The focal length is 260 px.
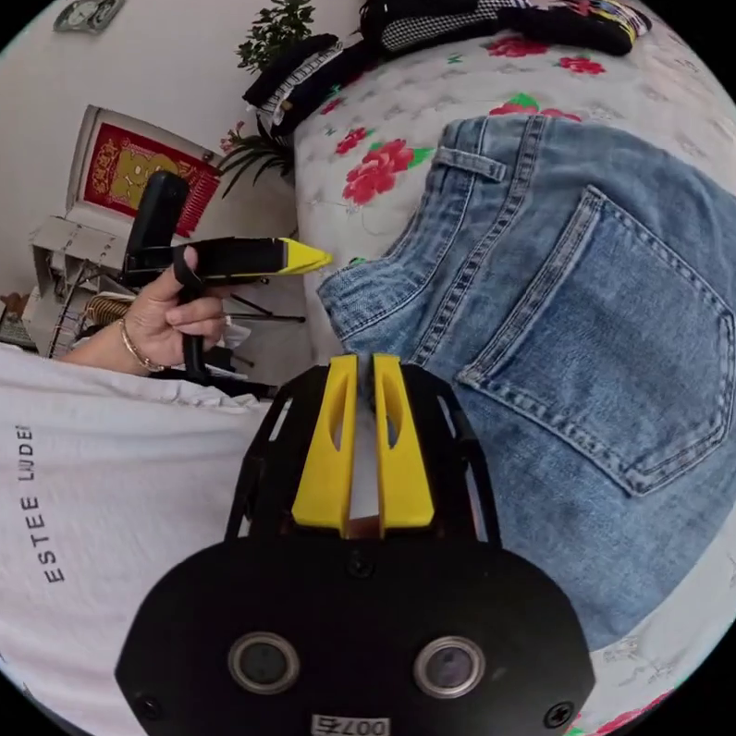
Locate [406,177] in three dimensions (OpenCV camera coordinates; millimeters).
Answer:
(56, -256, 297)

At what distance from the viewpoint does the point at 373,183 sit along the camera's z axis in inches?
13.26

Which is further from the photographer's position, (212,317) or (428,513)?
(212,317)

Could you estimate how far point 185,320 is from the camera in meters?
0.175

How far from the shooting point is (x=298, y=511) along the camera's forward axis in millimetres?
61

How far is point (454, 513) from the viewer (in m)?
0.061

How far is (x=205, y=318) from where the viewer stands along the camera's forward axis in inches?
7.38

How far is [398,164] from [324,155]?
0.268 m

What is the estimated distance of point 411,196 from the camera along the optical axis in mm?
284

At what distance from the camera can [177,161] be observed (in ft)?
4.170

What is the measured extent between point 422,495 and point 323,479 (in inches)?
1.09

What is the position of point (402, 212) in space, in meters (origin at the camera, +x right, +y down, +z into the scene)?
(0.045, -0.193, 0.290)

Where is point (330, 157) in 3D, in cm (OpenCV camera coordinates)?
(-7.2, -44.3, 44.0)

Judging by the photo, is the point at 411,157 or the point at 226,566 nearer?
the point at 226,566

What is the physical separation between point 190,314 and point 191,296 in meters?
0.020

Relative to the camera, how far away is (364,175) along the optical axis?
353 millimetres

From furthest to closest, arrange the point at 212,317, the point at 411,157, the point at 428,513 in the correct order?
the point at 411,157 → the point at 212,317 → the point at 428,513

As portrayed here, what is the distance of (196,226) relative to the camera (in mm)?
1899

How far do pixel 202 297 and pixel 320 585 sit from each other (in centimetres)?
21.7

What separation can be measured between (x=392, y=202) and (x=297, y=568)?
37.1cm

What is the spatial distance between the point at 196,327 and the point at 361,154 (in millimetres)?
418

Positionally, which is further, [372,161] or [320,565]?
[372,161]

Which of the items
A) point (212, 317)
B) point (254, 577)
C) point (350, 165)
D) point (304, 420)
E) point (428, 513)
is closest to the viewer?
point (254, 577)
